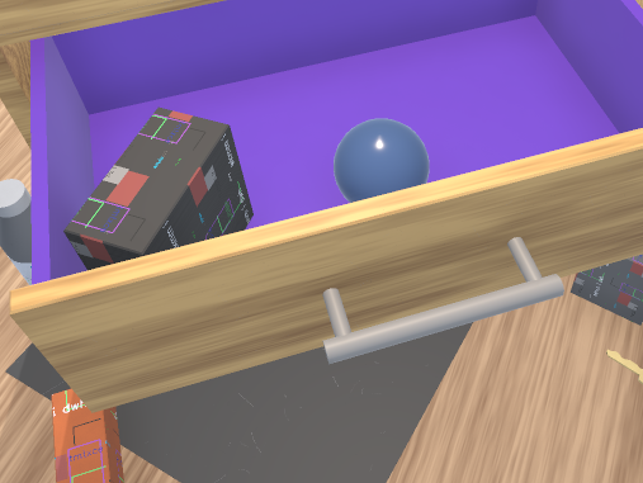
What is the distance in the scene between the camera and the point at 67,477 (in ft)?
1.946

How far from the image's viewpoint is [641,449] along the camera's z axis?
59.8 centimetres

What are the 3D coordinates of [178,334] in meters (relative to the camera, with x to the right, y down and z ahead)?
(-0.067, 0.043, 0.354)

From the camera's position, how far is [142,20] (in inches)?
18.52

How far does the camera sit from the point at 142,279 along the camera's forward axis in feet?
1.030

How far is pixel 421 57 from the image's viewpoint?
526 millimetres

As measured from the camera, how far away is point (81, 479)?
591 mm

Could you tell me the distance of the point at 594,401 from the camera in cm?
62.6

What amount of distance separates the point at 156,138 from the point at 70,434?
0.325 m

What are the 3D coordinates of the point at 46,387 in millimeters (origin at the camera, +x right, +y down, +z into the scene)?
(-244, 129, 687)

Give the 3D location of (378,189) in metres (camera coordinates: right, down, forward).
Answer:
(0.032, -0.029, 0.408)

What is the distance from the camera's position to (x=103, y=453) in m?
0.601

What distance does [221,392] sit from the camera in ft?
2.185
